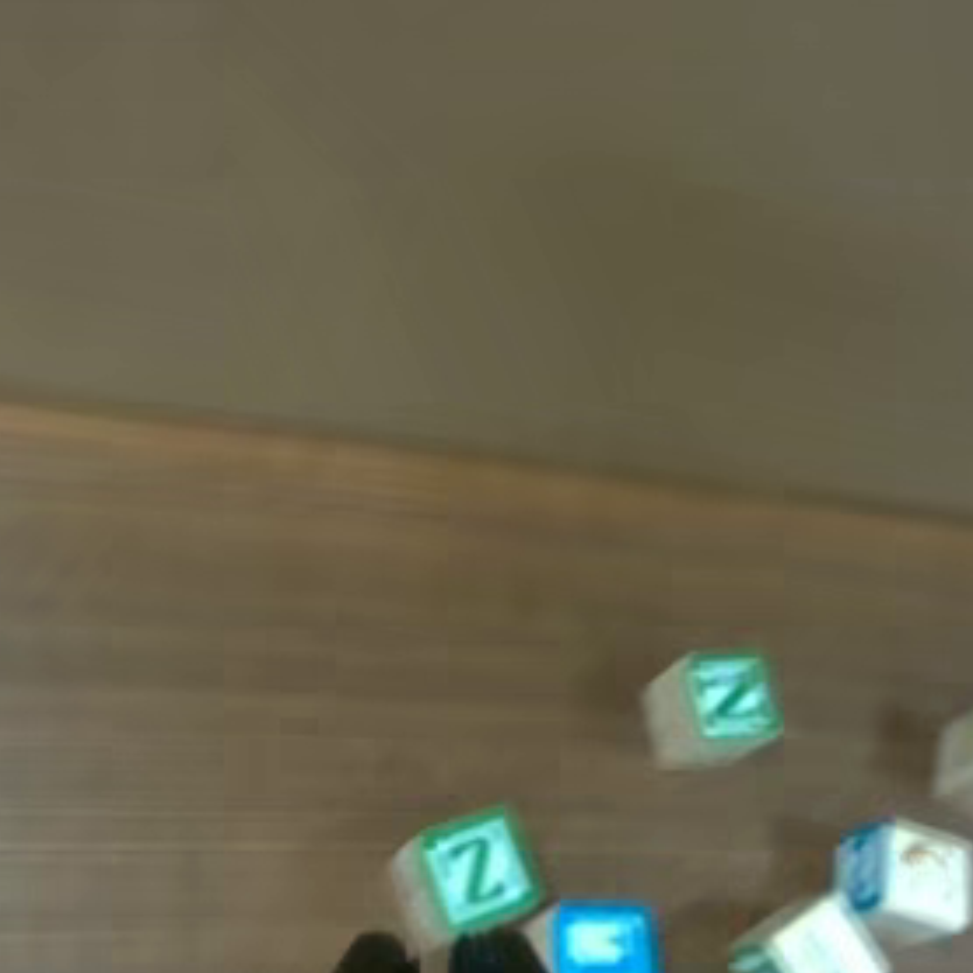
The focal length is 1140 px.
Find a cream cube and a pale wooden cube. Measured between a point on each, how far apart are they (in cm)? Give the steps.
Cream cube: pixel (904, 862), depth ≈ 36.0 cm
Pale wooden cube: pixel (810, 967), depth ≈ 33.8 cm
Gap across the image ≈ 4.5 cm
Depth gap = 36.0 − 33.8 = 2.2 cm
Distance = √(gap across the image² + depth gap²) = √(4.5² + 2.2²) = 5.0 cm
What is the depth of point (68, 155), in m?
0.287
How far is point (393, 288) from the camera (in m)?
0.337
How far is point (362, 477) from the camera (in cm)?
40.8
